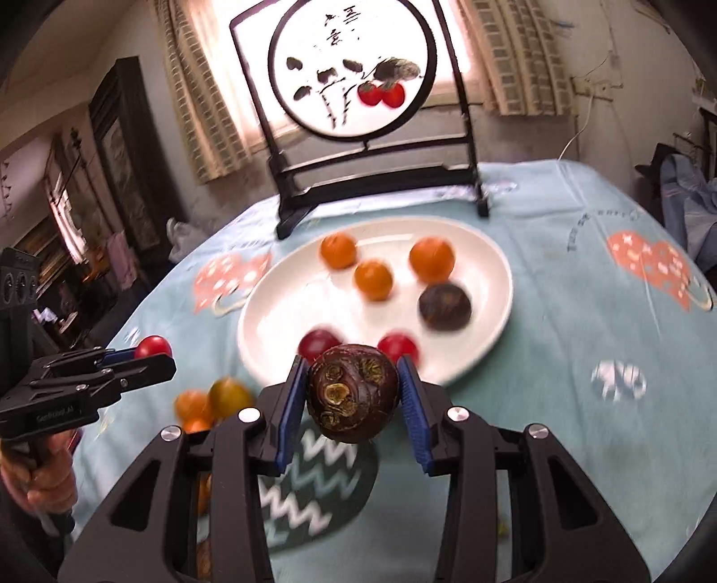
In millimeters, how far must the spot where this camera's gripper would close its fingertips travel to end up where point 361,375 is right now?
24

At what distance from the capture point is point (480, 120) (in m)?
0.775

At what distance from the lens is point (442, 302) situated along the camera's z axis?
0.205 metres

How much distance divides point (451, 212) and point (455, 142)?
0.115 metres

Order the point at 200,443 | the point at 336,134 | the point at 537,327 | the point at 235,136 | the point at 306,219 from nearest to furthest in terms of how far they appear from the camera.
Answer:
the point at 200,443 < the point at 537,327 < the point at 336,134 < the point at 306,219 < the point at 235,136

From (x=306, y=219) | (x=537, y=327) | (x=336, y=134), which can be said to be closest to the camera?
(x=537, y=327)

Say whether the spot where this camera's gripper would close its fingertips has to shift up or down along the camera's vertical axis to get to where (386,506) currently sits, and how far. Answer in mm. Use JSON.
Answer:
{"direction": "down", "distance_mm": 88}

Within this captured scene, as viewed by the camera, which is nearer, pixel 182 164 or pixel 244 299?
pixel 244 299

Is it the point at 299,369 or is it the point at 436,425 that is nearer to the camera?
the point at 436,425

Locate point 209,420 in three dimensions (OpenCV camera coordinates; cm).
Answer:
(-12.3, 10.8, 19.2)

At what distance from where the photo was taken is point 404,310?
0.247m

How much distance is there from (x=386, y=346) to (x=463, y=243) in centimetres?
15.6

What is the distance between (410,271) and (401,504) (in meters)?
0.222

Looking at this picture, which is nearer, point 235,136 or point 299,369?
point 299,369

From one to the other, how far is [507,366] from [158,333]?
43.7 cm

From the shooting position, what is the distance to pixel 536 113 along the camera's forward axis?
0.568 metres

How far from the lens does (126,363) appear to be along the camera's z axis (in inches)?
4.70

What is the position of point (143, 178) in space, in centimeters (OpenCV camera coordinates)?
(-117.4, -63.3, 109.4)

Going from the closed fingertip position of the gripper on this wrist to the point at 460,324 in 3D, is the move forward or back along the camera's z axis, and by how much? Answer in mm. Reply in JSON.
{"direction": "forward", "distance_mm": 74}

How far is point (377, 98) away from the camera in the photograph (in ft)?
1.130

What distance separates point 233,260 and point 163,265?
1.417m

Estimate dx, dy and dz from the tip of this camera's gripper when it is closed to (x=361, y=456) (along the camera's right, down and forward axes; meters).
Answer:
(0.003, 0.069, 0.026)

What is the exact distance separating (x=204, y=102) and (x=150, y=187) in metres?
0.621

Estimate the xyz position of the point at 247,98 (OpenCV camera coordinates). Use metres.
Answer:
(-0.524, -0.945, 1.021)

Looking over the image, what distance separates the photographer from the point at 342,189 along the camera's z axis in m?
0.467

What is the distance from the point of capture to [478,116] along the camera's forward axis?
2.521 ft

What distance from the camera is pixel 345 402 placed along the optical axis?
10.2 centimetres
